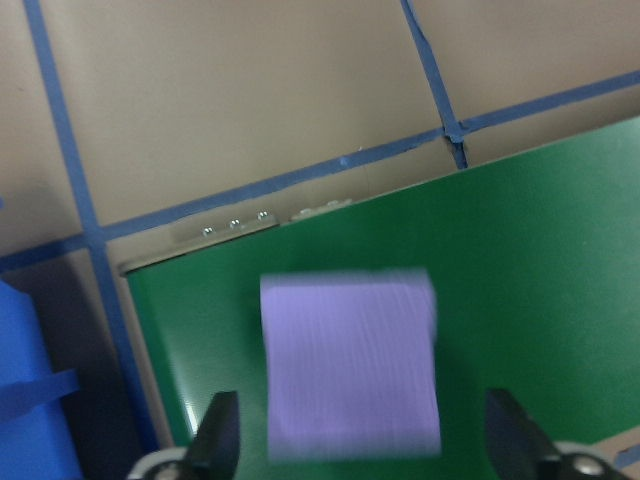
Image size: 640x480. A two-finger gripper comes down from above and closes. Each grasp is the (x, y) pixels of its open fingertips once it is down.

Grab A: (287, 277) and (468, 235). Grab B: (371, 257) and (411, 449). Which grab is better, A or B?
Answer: B

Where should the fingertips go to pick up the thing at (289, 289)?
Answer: [[247, 365], [439, 342]]

